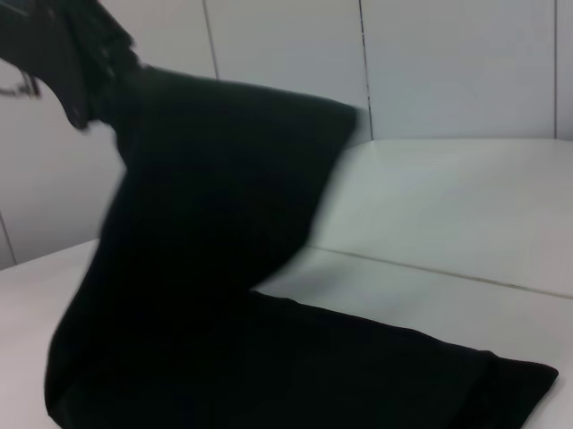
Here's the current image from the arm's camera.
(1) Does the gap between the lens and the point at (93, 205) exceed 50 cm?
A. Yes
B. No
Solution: A. Yes
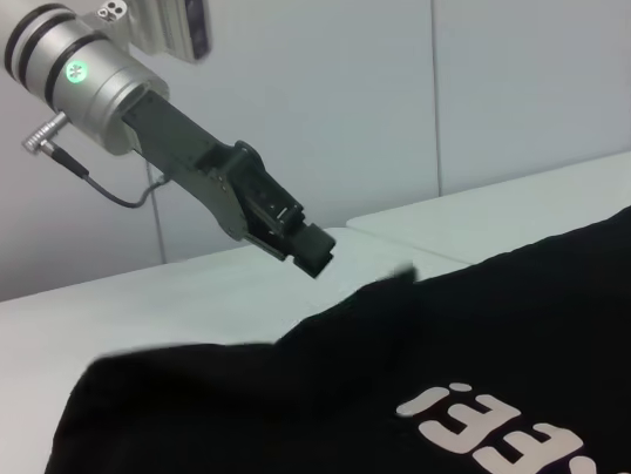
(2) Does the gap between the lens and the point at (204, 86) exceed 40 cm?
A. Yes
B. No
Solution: A. Yes
